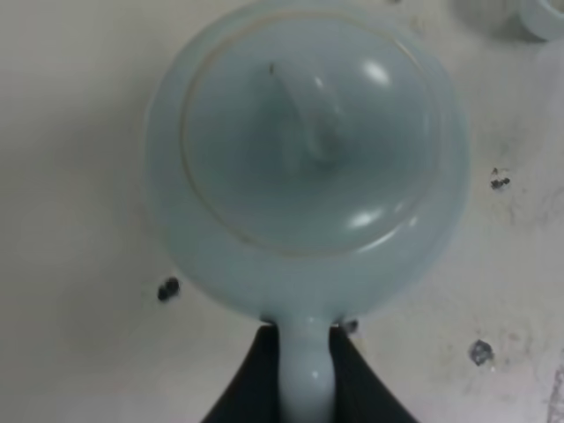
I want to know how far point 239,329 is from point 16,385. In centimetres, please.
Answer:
~10.5 centimeters
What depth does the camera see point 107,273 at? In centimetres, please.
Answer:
~25.9 centimeters
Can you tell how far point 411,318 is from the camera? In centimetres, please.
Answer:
~25.2 centimeters
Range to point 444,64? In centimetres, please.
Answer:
~27.8 centimeters
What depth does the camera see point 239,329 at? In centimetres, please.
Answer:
~25.2 centimeters
